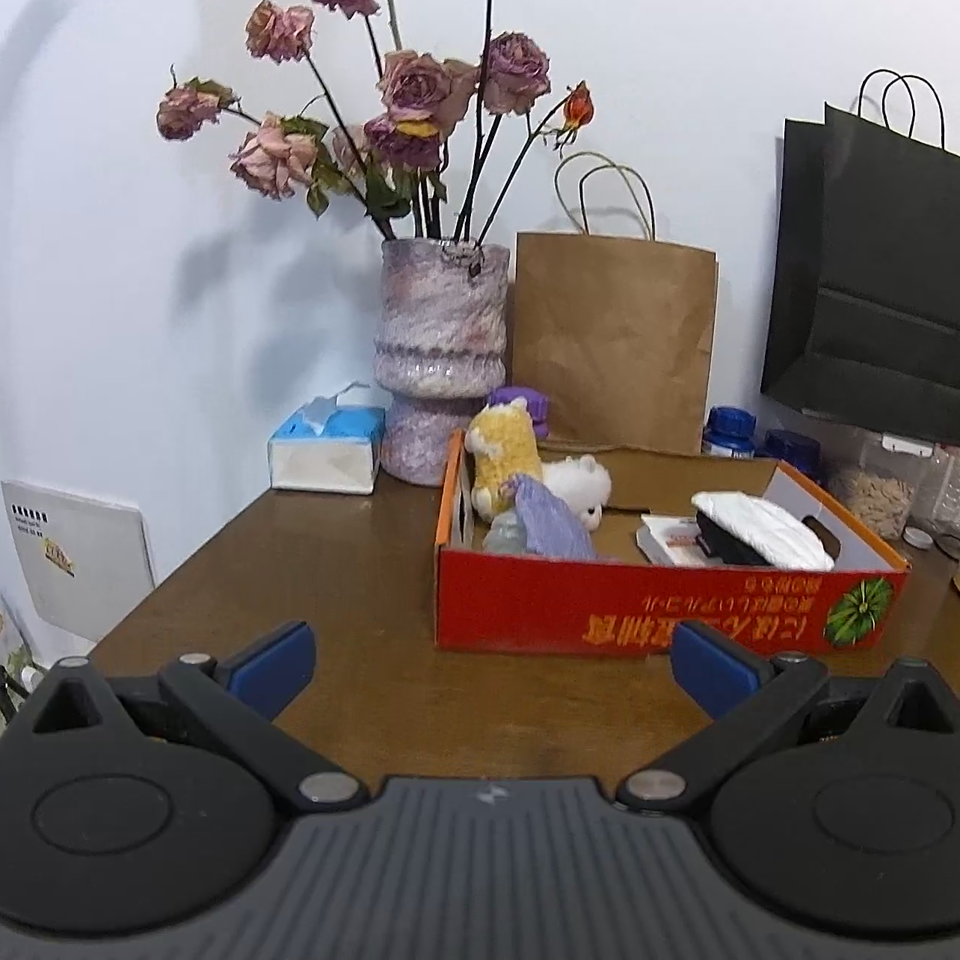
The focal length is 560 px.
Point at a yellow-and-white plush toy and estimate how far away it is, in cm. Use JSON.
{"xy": [499, 438], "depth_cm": 44.5}
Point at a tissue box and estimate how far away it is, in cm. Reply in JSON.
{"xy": [338, 455], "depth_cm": 50.3}
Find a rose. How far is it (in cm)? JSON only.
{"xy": [517, 67], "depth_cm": 33.1}
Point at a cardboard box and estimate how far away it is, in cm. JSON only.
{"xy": [508, 603], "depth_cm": 30.3}
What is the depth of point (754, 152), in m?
0.484
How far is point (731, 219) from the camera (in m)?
0.518
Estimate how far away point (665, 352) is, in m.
0.509
